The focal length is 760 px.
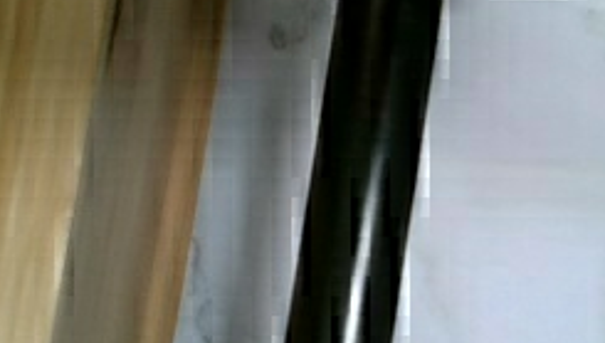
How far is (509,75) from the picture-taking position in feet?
0.742

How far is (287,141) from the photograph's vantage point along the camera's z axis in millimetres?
220

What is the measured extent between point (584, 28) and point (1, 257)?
7.19 inches

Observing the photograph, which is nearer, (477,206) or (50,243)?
(50,243)

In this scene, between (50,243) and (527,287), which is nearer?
(50,243)

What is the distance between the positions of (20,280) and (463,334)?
149 mm

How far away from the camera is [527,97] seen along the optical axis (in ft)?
0.742

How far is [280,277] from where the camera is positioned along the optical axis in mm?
220

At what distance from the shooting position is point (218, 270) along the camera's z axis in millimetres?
219

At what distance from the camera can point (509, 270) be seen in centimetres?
22.5

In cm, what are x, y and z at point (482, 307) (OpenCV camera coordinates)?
(5.4, 4.1, 22.4)

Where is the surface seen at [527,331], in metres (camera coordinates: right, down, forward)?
(0.067, 0.048, 0.224)

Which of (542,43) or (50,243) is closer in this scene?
(50,243)

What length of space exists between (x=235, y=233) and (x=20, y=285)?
0.372ft

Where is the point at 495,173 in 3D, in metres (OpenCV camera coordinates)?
(0.058, 0.001, 0.225)

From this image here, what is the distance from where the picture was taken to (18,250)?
10.7 centimetres

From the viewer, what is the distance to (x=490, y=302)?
0.736 ft

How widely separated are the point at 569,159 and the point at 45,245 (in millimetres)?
166

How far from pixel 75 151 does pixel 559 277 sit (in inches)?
6.44

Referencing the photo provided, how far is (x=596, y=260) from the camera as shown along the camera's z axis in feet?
0.739

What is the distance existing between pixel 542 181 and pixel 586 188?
0.014 m
